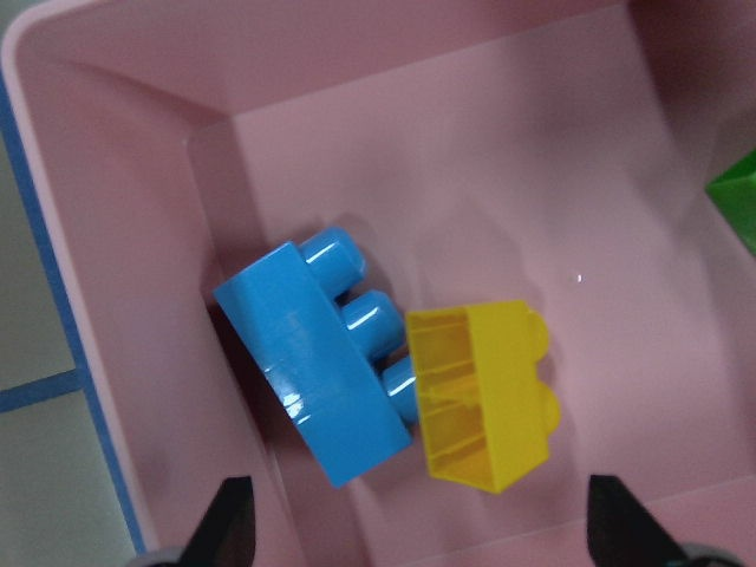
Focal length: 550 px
left-right and up-down from the gripper's centerline to the green brick at x=730, y=191 = right 13 centimetres; up 9 centimetres
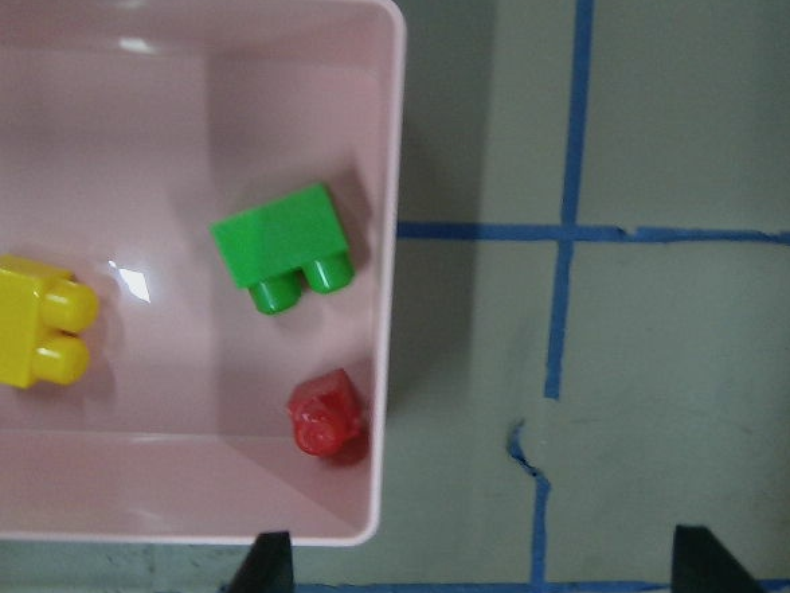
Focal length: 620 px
left-right and up-down from the gripper's centerline to the yellow brick at x=46, y=307 = left 22 centimetres; up 4 centimetres
